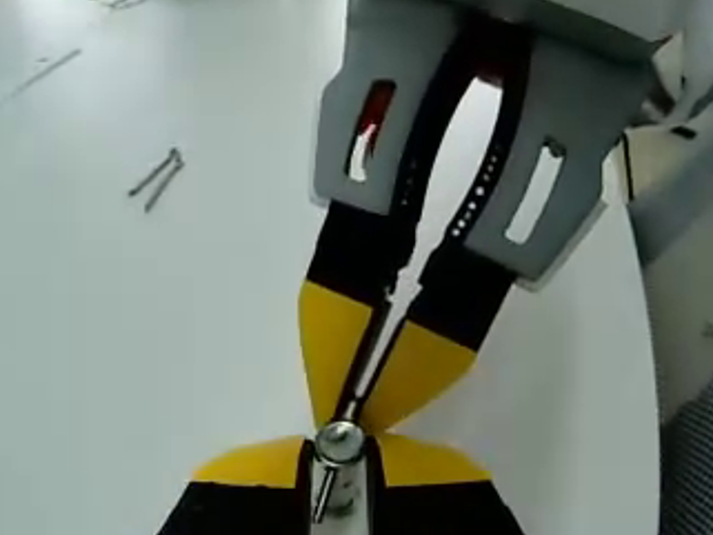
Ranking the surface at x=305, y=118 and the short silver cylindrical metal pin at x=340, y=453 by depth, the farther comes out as the surface at x=305, y=118.
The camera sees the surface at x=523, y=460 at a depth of 0.179 metres.
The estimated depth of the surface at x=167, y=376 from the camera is 0.193 metres.
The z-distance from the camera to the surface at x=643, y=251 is 0.299 metres.
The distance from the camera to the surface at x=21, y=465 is 0.151 metres.
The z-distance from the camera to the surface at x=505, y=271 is 0.112 metres.
